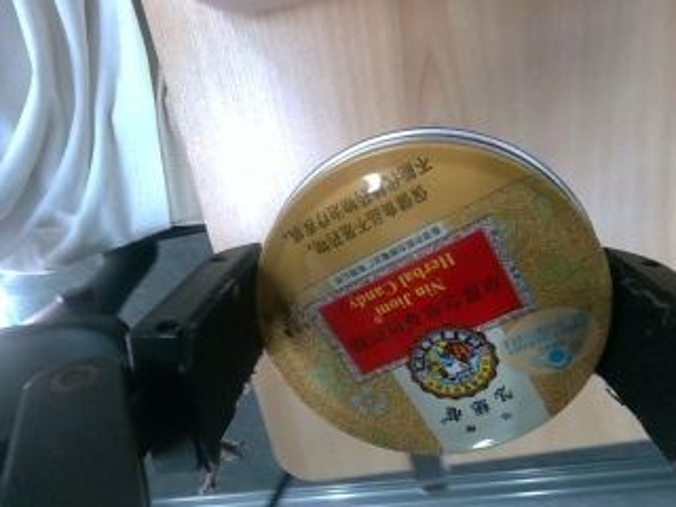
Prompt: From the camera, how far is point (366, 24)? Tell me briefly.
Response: 21.5 cm from the camera.

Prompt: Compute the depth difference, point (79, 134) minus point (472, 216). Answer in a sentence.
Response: Point (79, 134) is 18.8 cm farther back.

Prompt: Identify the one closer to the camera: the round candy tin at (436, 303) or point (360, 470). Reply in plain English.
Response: The round candy tin at (436, 303), by the look of it.

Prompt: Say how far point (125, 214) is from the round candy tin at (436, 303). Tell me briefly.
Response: Around 28.5 cm.

